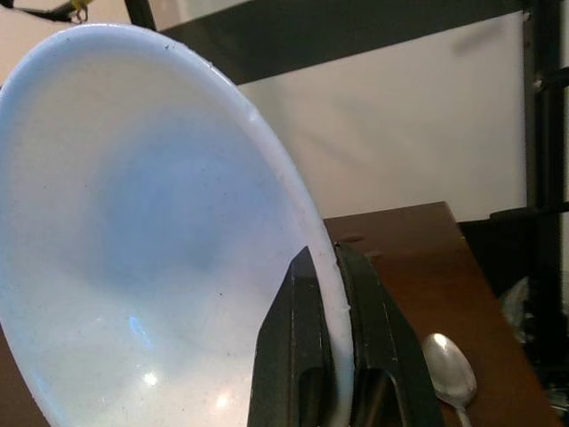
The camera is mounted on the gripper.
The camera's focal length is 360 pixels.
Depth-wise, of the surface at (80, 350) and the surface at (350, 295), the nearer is the surface at (350, 295).
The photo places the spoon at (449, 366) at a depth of 29 cm.
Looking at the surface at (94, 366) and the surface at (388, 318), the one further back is the surface at (94, 366).
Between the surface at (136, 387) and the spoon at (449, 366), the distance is 25 cm.
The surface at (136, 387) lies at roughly 14 cm from the camera.
